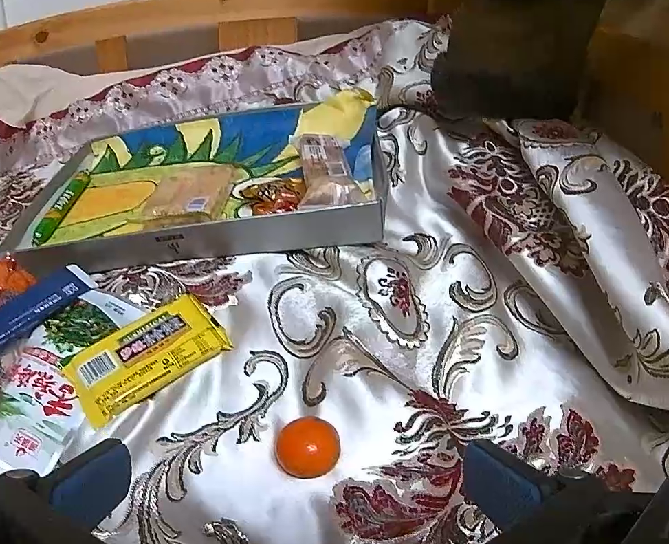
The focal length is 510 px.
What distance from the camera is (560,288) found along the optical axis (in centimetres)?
32.5

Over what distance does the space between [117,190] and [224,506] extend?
41.7 centimetres

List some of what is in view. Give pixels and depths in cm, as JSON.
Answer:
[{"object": "gray tray", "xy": [223, 241], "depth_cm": 39.8}, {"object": "small orange", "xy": [306, 445], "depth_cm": 25.6}, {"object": "shiny flowered bedspread", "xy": [463, 313], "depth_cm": 35.4}, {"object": "blue packet", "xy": [6, 327], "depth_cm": 32.8}, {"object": "yellow packet", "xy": [147, 358], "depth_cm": 32.2}]

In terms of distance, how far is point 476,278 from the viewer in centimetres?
37.6

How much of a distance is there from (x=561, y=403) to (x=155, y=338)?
0.862 feet

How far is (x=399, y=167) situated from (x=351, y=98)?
0.450 ft

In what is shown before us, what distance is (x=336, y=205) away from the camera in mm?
406

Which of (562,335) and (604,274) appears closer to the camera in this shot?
(604,274)

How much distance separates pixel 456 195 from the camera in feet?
1.397

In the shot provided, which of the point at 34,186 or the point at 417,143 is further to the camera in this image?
the point at 34,186

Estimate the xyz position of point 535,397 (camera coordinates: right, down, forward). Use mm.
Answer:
(122, 73, 285)

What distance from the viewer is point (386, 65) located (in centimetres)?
59.6

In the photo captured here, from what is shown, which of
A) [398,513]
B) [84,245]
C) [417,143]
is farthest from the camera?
[417,143]

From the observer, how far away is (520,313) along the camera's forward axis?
35.5cm

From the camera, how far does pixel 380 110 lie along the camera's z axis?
1.830 ft

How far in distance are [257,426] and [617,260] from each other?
9.09 inches

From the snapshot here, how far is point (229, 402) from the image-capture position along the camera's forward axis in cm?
30.0

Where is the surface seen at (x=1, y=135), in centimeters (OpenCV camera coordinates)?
(-44.3, -19.7, 57.3)
